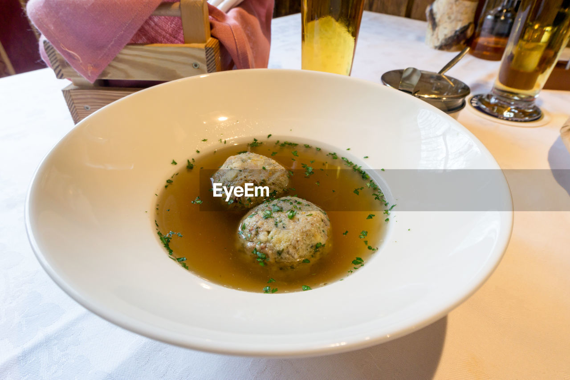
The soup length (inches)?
6.4 inches.
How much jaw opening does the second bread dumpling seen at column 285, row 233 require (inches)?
2.2 inches.
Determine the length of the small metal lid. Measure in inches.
2.9 inches.
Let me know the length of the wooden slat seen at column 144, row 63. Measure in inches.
4.8 inches.
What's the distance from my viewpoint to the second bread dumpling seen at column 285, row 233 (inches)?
9.4 inches.
